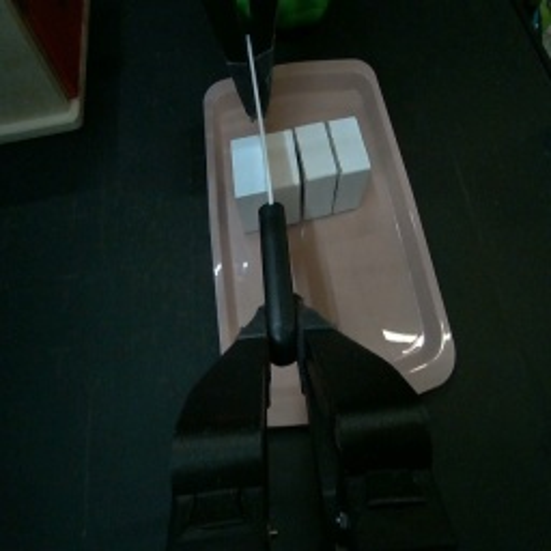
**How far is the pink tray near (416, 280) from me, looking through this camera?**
23.5 cm

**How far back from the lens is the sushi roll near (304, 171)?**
21.7 cm

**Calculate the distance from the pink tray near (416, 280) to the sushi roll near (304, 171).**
9.7 cm

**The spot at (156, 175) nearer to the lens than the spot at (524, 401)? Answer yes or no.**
no

